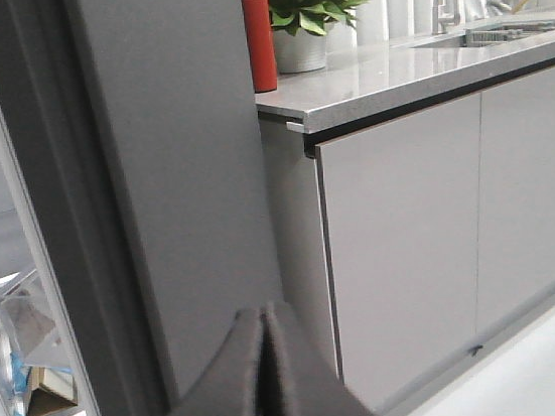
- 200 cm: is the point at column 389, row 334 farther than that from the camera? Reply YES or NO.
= NO
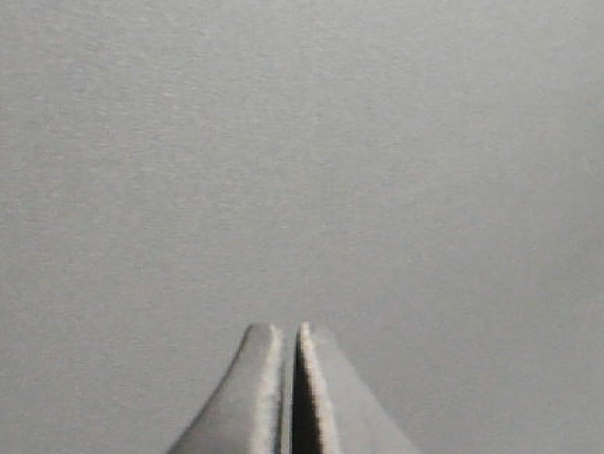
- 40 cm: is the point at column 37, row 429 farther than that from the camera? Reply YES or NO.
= NO
